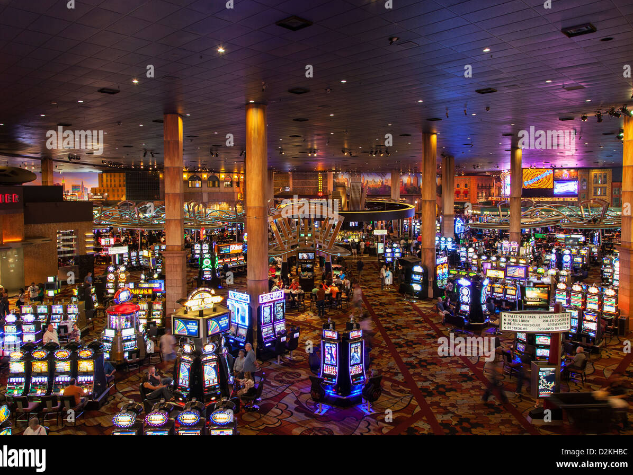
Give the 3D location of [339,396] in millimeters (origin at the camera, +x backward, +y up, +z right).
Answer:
(-9384, -3325, 487)

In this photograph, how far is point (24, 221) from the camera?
2212cm

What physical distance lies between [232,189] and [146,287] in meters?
43.7

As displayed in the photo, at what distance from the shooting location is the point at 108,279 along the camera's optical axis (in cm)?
1953

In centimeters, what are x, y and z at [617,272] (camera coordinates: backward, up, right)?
(-1894, -148, 1265)

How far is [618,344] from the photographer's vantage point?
1395 cm

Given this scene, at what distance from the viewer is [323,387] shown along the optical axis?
952 cm

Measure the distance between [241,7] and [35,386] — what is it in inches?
338

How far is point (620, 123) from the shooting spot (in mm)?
18074

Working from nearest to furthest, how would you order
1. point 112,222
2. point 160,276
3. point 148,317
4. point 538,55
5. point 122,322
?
1. point 538,55
2. point 122,322
3. point 148,317
4. point 160,276
5. point 112,222

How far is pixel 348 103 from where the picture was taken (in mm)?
14385

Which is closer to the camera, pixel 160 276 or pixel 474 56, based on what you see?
pixel 474 56

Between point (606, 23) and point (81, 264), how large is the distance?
25226 millimetres

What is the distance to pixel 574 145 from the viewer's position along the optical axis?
25.9 metres

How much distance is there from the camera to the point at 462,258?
94.8ft

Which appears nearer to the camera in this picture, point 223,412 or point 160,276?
point 223,412

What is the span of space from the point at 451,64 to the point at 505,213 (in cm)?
3672

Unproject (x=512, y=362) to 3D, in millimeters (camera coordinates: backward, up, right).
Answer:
(-11545, -3214, 5025)

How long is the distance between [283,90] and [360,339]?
23.3 ft

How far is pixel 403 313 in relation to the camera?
57.5 ft

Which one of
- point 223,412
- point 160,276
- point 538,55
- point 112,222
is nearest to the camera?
point 223,412

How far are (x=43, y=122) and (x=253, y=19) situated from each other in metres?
13.5

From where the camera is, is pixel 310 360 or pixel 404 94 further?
pixel 404 94
